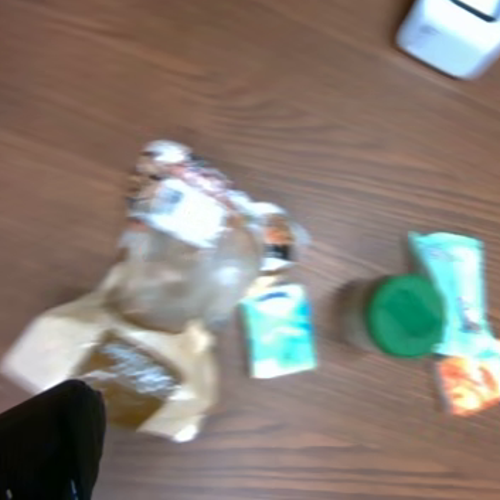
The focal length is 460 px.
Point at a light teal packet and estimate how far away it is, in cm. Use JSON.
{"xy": [278, 309], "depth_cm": 38.9}
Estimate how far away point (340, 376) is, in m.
0.424
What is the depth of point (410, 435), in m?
0.435
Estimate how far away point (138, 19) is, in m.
0.419
